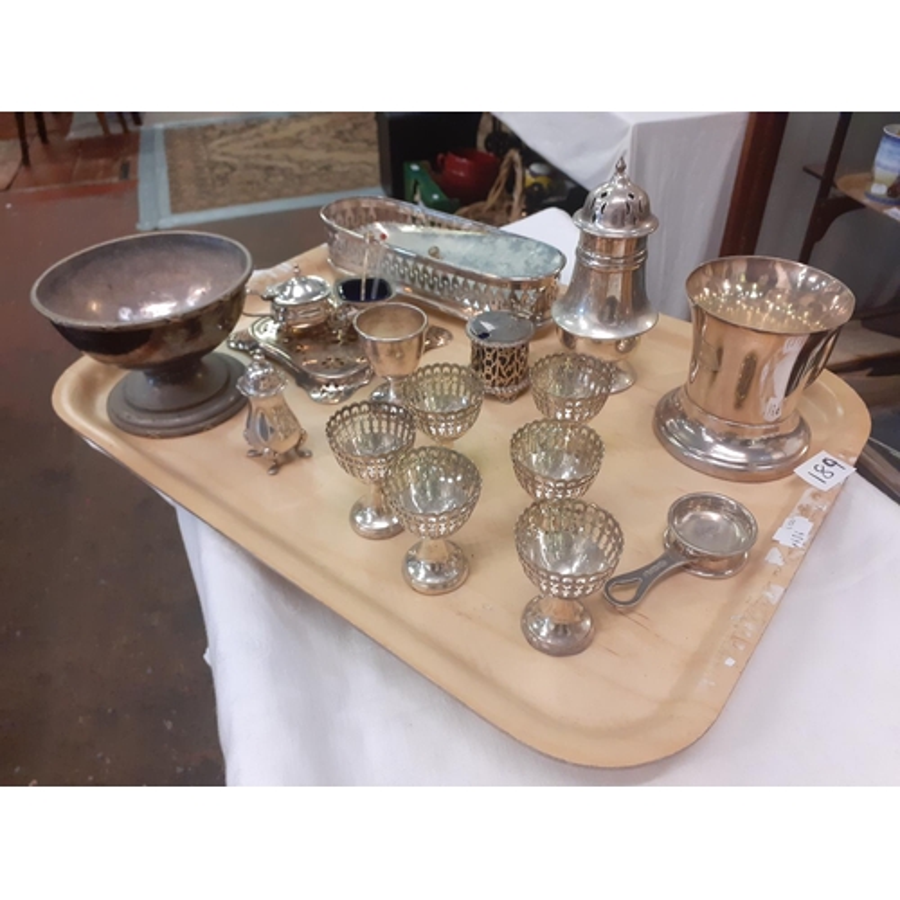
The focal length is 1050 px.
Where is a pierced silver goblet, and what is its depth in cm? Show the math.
Location: (564, 569)
Opposite edges: (555, 656), (573, 501)
Span in the image = sqrt((573 - 555)^2 + (656 - 501)^2) = 156 px
Real span ≈ 8.2 cm
Distance = focal length * real span / span in the image = 1050 * 8.2 / 156 = 55.2 cm
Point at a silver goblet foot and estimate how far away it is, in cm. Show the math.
Location: (434, 566)
Opposite edges: (404, 567), (467, 566)
Span in the image = sqrt((467 - 404)^2 + (567 - 566)^2) = 63 px
Real span ≈ 3.5 cm
Distance = focal length * real span / span in the image = 1050 * 3.5 / 63 = 58.3 cm
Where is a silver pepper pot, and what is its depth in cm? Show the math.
Location: (609, 276)
Opposite edges: (612, 391), (620, 159)
Span in the image = sqrt((620 - 612)^2 + (391 - 159)^2) = 232 px
Real span ≈ 15.2 cm
Distance = focal length * real span / span in the image = 1050 * 15.2 / 232 = 68.8 cm
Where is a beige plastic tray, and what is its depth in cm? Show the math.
Location: (479, 621)
Opposite edges: (54, 405), (789, 600)
Span in the image = sqrt((789 - 54)^2 + (600 - 405)^2) = 760 px
Real span ≈ 41.8 cm
Distance = focal length * real span / span in the image = 1050 * 41.8 / 760 = 57.8 cm
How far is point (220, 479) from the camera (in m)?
0.656
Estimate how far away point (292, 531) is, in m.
0.615
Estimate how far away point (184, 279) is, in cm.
73.6
